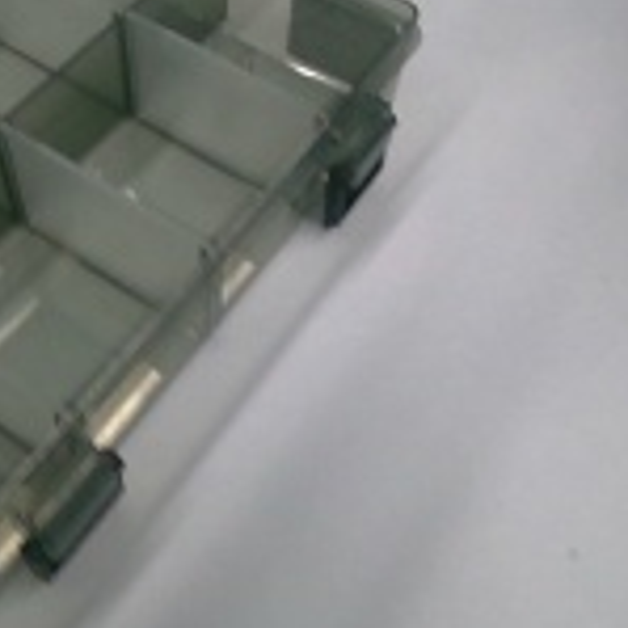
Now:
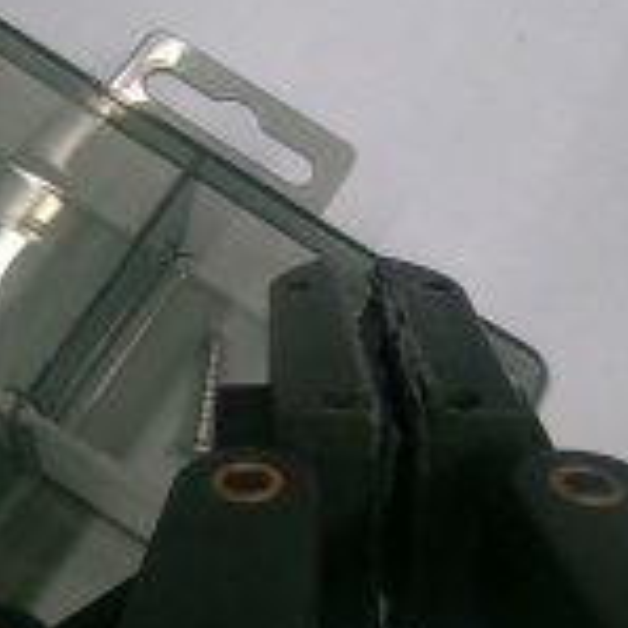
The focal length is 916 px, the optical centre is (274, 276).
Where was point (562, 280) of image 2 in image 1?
[477, 50]
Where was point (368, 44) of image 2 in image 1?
out of view
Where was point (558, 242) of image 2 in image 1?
[475, 31]
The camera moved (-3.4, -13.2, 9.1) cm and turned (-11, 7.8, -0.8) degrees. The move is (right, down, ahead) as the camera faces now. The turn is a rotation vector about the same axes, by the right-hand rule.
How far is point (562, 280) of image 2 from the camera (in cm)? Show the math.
Match in image 1: (477, 50)
Lens distortion: small
Without the rotation = (477, 50) rotated by (11, -7.8, 0.8) degrees = (363, -139)
Parallax in y = -139 - 280 = -419 px
Pixels from centre = -139 - 276 = -415 px
Depth = (focal length × move down - pixels from centre × move ahead) / parallax = (916 × (-13.2) - (-415) × 9.1) / (-419) = (-12091.2 - (-3776.5)) / (-419) = -8314.7 / (-419) = 19.8 cm
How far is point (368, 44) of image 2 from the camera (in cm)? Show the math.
Match in image 1: out of view, so can't triangulate
Depth ≈ 20.9 cm
